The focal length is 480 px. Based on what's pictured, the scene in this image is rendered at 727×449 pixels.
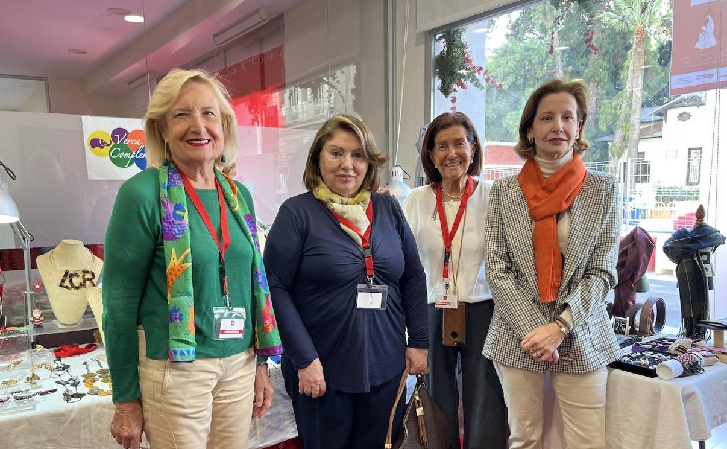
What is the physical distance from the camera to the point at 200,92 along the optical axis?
1235 millimetres

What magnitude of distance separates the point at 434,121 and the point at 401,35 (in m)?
2.43

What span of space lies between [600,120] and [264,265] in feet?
7.31

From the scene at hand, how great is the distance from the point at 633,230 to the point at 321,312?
1.56 meters

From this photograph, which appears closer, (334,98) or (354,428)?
(354,428)

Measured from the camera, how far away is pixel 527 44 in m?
3.22

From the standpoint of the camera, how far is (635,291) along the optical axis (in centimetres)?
222

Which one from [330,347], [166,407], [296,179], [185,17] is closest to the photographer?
[166,407]

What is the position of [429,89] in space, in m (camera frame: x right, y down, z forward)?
(0.53, -1.09, 3.87)

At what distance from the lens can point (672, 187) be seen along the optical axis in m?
2.50

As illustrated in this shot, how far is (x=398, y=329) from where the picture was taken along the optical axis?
1631 millimetres

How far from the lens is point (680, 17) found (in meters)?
2.41

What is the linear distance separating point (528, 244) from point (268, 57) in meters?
2.85

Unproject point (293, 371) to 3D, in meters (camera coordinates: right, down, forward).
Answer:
(-0.24, 0.50, 1.61)

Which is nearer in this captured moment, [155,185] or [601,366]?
[155,185]

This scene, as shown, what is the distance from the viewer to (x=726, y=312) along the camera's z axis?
7.65ft

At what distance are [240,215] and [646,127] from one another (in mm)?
2336

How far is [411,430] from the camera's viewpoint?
5.42ft

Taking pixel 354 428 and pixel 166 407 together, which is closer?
pixel 166 407

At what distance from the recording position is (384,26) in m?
4.10

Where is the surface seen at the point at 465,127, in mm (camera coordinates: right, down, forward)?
(392, -373, 1833)

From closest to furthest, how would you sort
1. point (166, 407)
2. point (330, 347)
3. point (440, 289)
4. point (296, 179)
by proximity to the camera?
point (166, 407) → point (330, 347) → point (440, 289) → point (296, 179)

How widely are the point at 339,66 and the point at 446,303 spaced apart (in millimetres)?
2885
